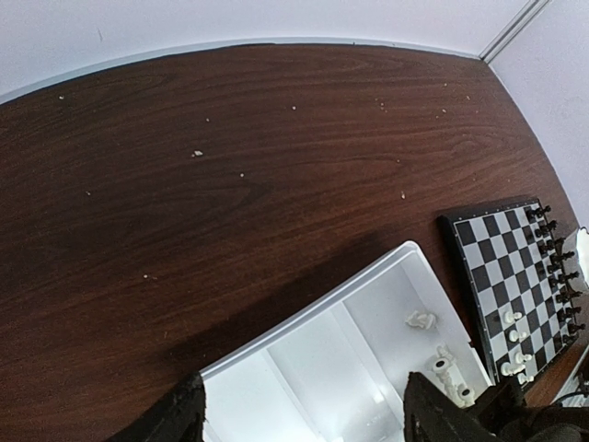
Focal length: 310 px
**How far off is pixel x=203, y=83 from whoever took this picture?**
approximately 35.3cm

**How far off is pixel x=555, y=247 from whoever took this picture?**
approximately 43.5cm

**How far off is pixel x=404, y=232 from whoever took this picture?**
approximately 36.0cm

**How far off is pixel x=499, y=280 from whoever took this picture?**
approximately 36.2cm

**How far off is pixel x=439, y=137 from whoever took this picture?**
approximately 44.4cm

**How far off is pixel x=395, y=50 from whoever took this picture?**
approximately 50.3cm

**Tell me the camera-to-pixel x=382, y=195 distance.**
approximately 36.8cm

